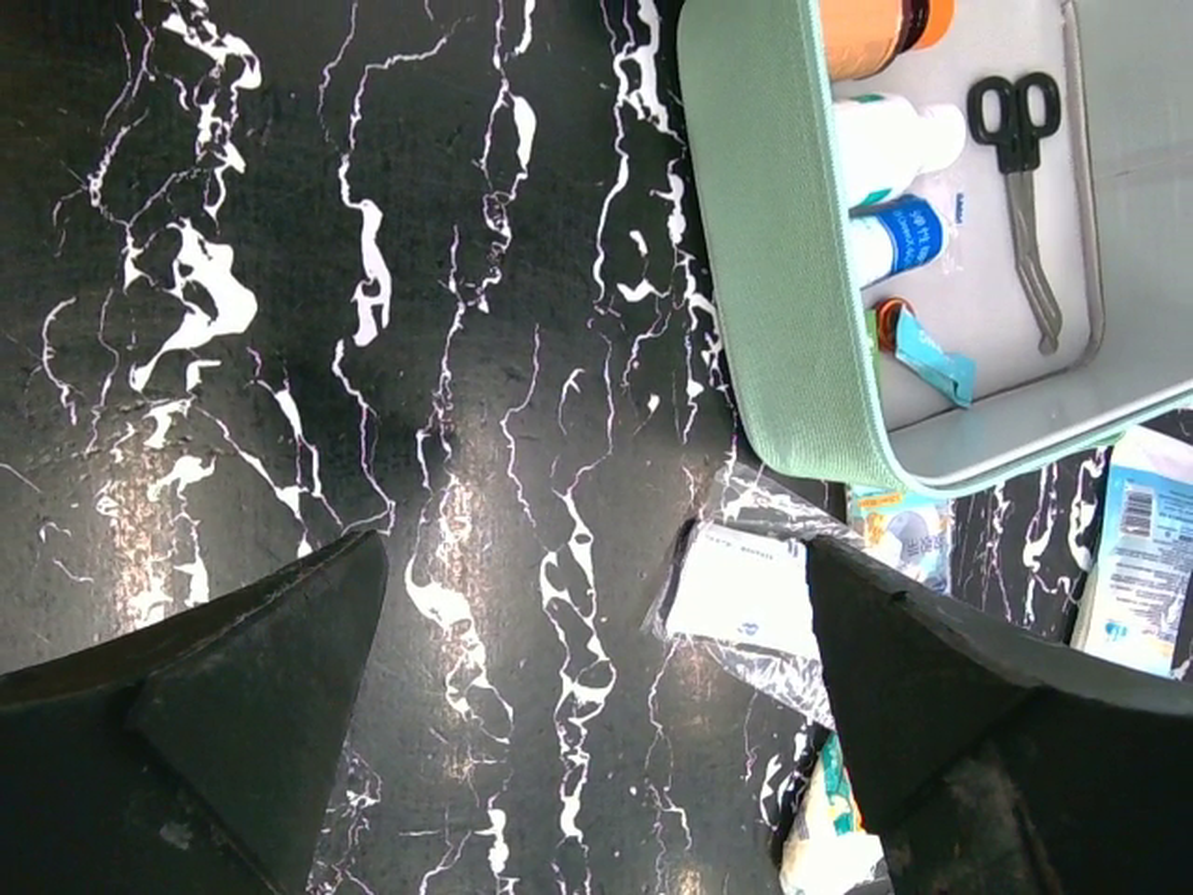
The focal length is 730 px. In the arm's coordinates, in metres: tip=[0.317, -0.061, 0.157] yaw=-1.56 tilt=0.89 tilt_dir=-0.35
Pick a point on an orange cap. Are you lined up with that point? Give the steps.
Orange cap: pixel (929, 36)
Spot straight below the gripper: (444, 483)
Error right in the image ~ 0.197 m
Error up in the image ~ 0.193 m
Image right, in the arm's axes = (cos(yaw), sin(yaw)) = (cos(-1.56), sin(-1.56)) = (0.011, -1.000)
Image up, in the arm's axes = (-sin(yaw), cos(yaw)) = (1.000, 0.011)
Move = error right * image right + error up * image up = 0.197 * (0.011, -1.000) + 0.193 * (1.000, 0.011) = (0.195, -0.195) m
Goal = tip + move = (0.317, -0.061) + (0.195, -0.195) = (0.512, -0.256) m
Distance to move = sqrt(0.195**2 + (-0.195)**2) = 0.276 m
Lined up (within 0.02 m)? 0.276 >= 0.02, so no
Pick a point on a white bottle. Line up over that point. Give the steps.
White bottle: pixel (891, 140)
Spot straight below the gripper: (444, 483)
Error right in the image ~ 0.170 m
Error up in the image ~ 0.141 m
Image right, in the arm's axes = (cos(yaw), sin(yaw)) = (cos(-1.56), sin(-1.56)) = (0.011, -1.000)
Image up, in the arm's axes = (-sin(yaw), cos(yaw)) = (1.000, 0.011)
Move = error right * image right + error up * image up = 0.170 * (0.011, -1.000) + 0.141 * (1.000, 0.011) = (0.143, -0.168) m
Goal = tip + move = (0.317, -0.061) + (0.143, -0.168) = (0.460, -0.229) m
Distance to move = sqrt(0.143**2 + (-0.168)**2) = 0.221 m
Lined up before the move (within 0.02 m)? 0.221 >= 0.02, so no
